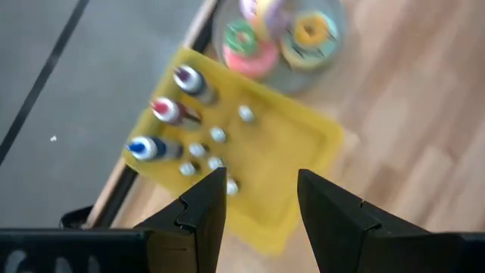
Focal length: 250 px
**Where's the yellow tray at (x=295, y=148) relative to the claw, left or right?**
right

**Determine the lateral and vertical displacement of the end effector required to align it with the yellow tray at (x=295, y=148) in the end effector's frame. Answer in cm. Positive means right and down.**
(6.5, 8.3)

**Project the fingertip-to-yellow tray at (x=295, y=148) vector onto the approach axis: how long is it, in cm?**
24.4

